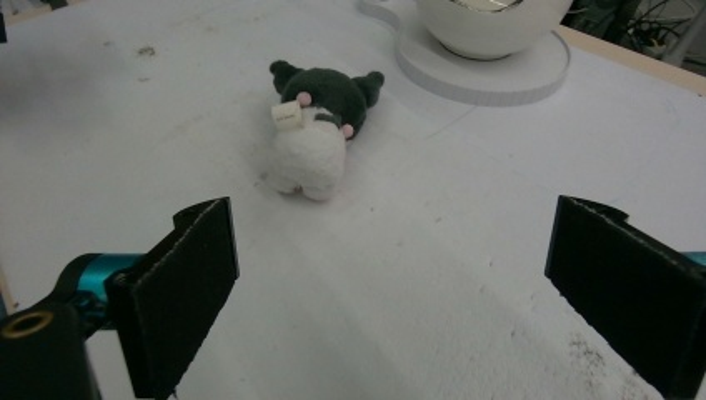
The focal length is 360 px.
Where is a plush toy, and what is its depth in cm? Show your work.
Pixel: (327, 99)
Edges: (312, 199), (327, 68)
Span in the image = √((327 - 312)² + (199 - 68)²) = 132 px
Physical span ≈ 9.4 cm
Depth = focal length × physical span / span in the image = 360 × 9.4 / 132 = 25.6 cm
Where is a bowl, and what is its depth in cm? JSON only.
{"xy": [487, 29], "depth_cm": 29.1}
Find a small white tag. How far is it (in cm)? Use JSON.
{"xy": [287, 110], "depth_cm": 21.3}
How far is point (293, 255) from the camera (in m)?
0.221
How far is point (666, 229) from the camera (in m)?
0.234
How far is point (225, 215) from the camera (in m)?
0.093
